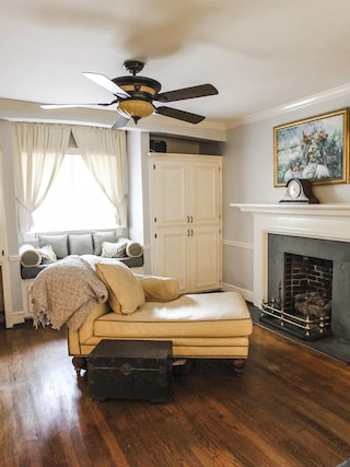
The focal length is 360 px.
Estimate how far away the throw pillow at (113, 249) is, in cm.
471.7
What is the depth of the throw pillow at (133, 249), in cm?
466.4
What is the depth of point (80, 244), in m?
4.71
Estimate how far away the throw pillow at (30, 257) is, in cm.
410.2
